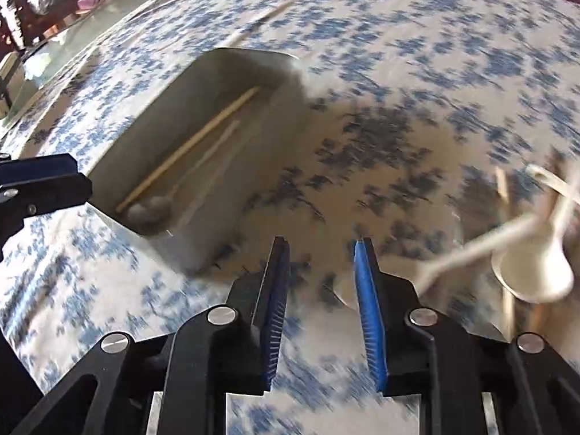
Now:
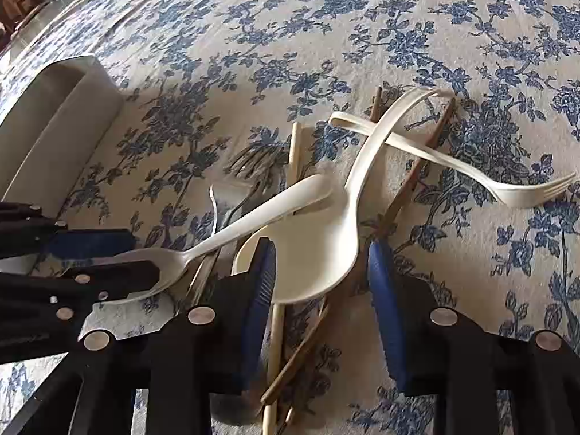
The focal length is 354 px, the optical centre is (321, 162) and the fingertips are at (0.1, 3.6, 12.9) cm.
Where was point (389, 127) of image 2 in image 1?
[573, 187]
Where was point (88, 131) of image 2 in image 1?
[285, 132]
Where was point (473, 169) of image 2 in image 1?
out of view
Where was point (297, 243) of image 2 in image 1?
[515, 260]
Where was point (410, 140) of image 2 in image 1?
out of view
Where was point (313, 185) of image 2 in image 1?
[536, 221]
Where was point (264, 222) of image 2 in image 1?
[505, 245]
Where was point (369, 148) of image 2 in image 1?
[564, 201]
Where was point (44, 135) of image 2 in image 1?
[243, 129]
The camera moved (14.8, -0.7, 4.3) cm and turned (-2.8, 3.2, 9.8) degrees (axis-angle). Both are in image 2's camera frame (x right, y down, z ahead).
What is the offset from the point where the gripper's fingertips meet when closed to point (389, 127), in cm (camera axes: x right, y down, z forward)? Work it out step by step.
Same point in image 1: (573, 187)
Lens distortion: too large to triangulate
Estimated depth ≈ 18.7 cm
Right of the camera = (x − centre x) × depth ÷ focal length = (389 − 321) × 18.7 ÷ 354 = 3.6 cm
Down from the camera = (y − centre y) × depth ÷ focal length = (127 − 162) × 18.7 ÷ 354 = -1.8 cm
From the fingertips = (right, down, depth) − fingertips = (3.6, -1.8, 18.7) − (0.1, 3.6, 12.9) = (3.5, -5.4, 5.8) cm
If I closed now, would that point be between the fingertips? no
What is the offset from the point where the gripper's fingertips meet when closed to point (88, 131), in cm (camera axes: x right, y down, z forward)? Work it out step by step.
Same point in image 1: (285, 132)
Lens distortion: too large to triangulate
Estimated depth ≈ 25.8 cm
Right of the camera ≈ -20.2 cm
Down from the camera ≈ -2.7 cm
From the fingertips = (right, down, depth) − fingertips = (-20.2, -2.7, 25.8) − (0.1, 3.6, 12.9) = (-20.3, -6.3, 12.9) cm
If I closed now, would that point be between the fingertips? no
